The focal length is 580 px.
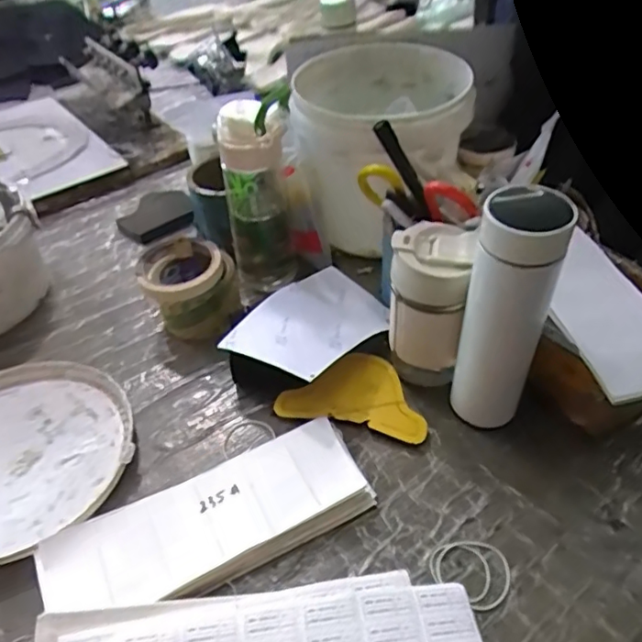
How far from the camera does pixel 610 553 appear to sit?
1.501ft

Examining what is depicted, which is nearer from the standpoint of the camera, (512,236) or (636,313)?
(512,236)

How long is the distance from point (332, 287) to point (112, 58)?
2.000 feet

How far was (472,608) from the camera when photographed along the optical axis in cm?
43.2

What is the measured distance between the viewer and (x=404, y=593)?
0.43 m

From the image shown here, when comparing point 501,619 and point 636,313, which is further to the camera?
point 636,313

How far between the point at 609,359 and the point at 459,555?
0.660 feet

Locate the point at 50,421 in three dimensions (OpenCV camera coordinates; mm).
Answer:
(-269, 100, 572)

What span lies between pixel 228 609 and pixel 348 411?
0.21 metres

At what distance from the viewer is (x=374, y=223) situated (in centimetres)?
71.1

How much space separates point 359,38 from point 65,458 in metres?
0.58

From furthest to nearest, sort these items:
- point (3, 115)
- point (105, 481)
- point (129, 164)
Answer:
point (3, 115) → point (129, 164) → point (105, 481)

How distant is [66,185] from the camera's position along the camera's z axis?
85.7 centimetres

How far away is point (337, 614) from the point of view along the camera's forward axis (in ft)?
1.36

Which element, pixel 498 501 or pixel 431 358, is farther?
pixel 431 358

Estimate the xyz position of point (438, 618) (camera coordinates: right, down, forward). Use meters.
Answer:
(0.086, 0.217, 0.419)

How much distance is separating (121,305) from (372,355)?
31.6 centimetres

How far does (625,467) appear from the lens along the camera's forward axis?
0.51 meters

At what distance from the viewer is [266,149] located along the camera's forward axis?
1.901 ft

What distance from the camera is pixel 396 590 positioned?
434 mm

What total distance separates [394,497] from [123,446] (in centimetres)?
25.6

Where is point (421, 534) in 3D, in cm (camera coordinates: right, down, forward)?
(8.3, 17.7, 47.8)

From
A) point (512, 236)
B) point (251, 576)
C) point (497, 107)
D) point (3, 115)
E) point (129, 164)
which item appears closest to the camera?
point (512, 236)
